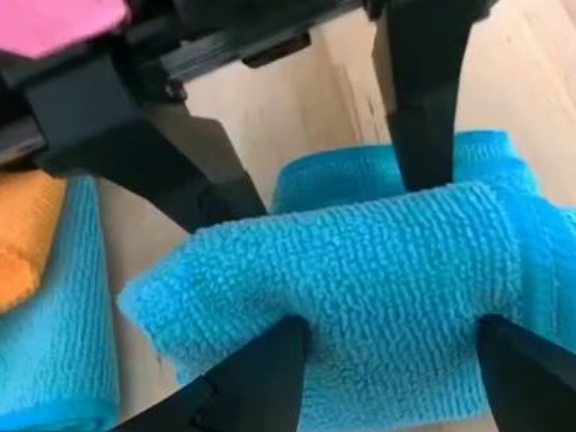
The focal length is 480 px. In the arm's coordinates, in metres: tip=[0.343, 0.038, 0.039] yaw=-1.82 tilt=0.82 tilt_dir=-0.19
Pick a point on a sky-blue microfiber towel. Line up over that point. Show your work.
Sky-blue microfiber towel: at (374, 302)
Where the gripper would land: (405, 332)
Offset right in the image ≈ -0.007 m
Offset up in the image ≈ 0.004 m
Image right, in the arm's axes = (cos(yaw), sin(yaw)) = (cos(-1.82), sin(-1.82)) = (-0.247, -0.969)
Image up, in the arm's axes = (-sin(yaw), cos(yaw)) = (0.969, -0.247)
Move = offset right * image right + offset up * image up = -0.007 * (-0.247, -0.969) + 0.004 * (0.969, -0.247) = (0.006, 0.006) m
New position = tip + move = (0.343, 0.038) + (0.006, 0.006) = (0.349, 0.044) m
Length of the move = sqrt(0.006^2 + 0.006^2) = 0.008 m
Lined up already (within 0.02 m)? 0.008 < 0.02, so yes
